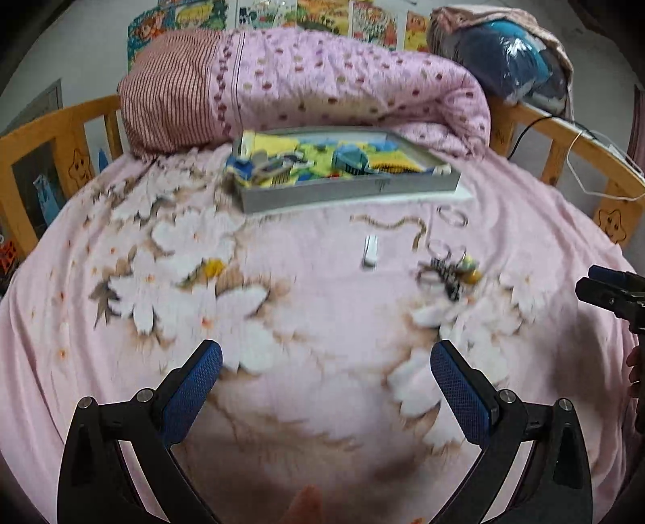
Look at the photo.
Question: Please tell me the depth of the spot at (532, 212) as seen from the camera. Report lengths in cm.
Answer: roughly 32.3 centimetres

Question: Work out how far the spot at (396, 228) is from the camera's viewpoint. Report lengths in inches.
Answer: roughly 10.9 inches

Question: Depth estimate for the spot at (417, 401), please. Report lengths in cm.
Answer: roughly 13.1 centimetres

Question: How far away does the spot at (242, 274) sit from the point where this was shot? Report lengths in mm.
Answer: roughly 205 millimetres

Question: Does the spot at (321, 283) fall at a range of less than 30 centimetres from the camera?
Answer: yep

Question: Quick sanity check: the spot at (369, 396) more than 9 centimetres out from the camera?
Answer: yep

